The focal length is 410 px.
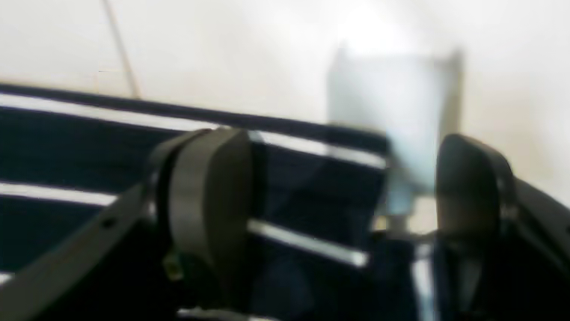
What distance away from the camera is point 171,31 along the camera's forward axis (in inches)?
4.57

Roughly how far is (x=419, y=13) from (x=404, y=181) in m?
0.04

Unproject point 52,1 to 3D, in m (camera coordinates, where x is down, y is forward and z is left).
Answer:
(-0.040, 0.119, 0.059)

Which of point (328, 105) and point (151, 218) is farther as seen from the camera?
point (328, 105)

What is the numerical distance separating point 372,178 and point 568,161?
0.06m

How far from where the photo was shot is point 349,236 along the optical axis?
0.337 feet

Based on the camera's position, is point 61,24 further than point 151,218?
Yes

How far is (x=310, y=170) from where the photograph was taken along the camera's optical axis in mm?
103

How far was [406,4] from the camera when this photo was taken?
0.344ft

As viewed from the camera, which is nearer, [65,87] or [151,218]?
[151,218]

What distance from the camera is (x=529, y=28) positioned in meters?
0.10

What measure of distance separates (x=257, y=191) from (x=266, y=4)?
48 mm

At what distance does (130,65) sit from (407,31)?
0.07 m

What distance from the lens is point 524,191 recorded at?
0.08 metres

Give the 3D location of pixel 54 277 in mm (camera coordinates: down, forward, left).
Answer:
(18, 67, 35)

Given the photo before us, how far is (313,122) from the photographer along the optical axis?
0.12m

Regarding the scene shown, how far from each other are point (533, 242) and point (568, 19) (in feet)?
0.22

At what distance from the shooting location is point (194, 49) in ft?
0.38

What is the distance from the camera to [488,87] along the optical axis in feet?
0.35

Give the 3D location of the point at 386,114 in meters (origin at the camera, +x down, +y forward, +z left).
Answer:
(-0.013, 0.113, -0.028)
